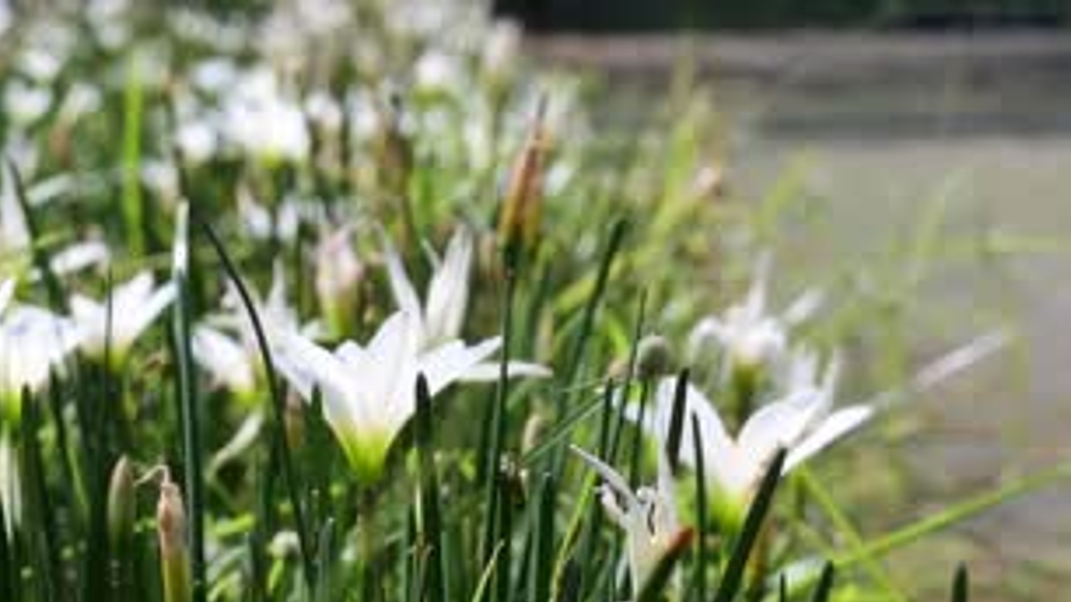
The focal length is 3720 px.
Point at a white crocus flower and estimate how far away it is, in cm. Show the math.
Location: (383, 383)
Endpoints: (306, 397), (544, 369)
Size in pixels = sqrt((544 - 306)^2 + (397 - 369)^2) = 240 px
Actual size: about 4.9 cm
Depth = focal length * actual size / size in pixels = 3720 * 4.9 / 240 = 76.0 cm
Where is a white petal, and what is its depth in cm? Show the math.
Location: (449, 292)
Endpoints: (432, 344), (463, 229)
Size in pixels = sqrt((463 - 432)^2 + (344 - 229)^2) = 119 px
Actual size: about 2.8 cm
Depth = focal length * actual size / size in pixels = 3720 * 2.8 / 119 = 87.5 cm
